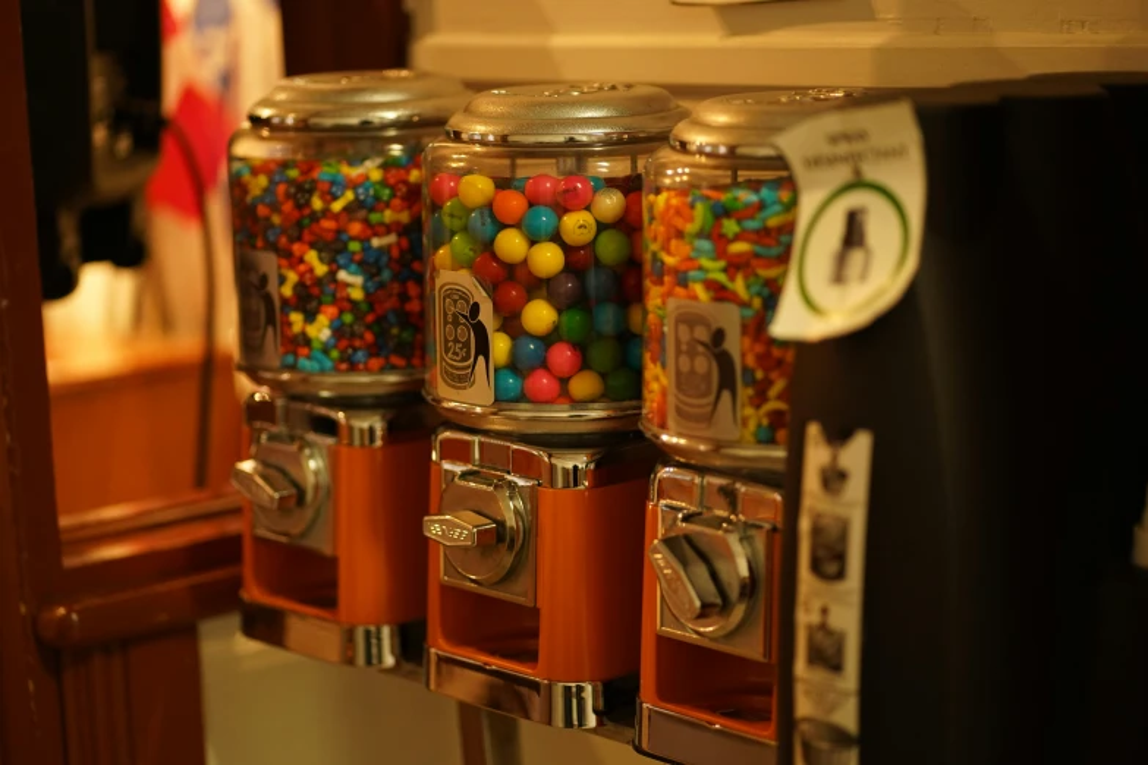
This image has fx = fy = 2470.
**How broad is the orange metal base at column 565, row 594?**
0.6 ft

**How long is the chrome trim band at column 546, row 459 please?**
0.6 ft

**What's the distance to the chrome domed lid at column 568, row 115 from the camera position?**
6.2 ft

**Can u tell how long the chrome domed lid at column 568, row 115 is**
0.6 ft

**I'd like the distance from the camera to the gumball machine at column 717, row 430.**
5.8 ft

